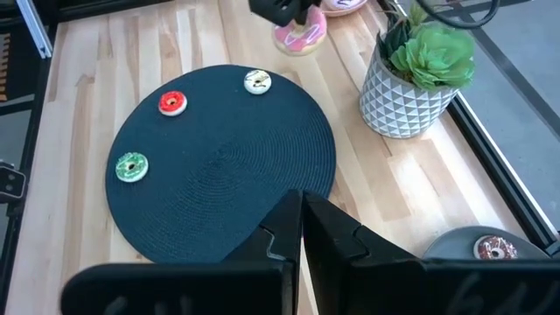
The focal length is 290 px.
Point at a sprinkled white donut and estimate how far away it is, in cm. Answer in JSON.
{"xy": [257, 78], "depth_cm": 52.1}
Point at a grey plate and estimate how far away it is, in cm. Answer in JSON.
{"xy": [451, 245], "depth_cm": 38.2}
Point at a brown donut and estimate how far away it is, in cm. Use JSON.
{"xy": [494, 248], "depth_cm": 37.0}
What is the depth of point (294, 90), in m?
0.523
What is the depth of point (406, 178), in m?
0.442
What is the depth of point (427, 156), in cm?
45.6
